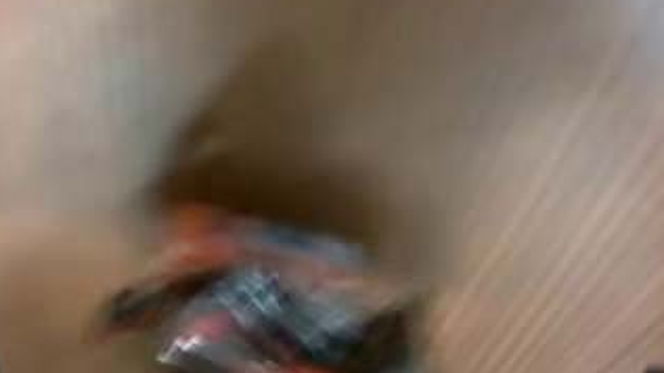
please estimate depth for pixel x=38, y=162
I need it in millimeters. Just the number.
251
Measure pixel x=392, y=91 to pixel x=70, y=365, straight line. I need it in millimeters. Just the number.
249
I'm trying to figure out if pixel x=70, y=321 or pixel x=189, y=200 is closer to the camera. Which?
pixel x=189, y=200
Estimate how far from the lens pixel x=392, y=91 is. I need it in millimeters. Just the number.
221
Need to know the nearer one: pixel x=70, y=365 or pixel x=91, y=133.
pixel x=91, y=133
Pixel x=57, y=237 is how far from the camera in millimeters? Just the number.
284
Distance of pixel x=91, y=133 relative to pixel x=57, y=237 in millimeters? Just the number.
67
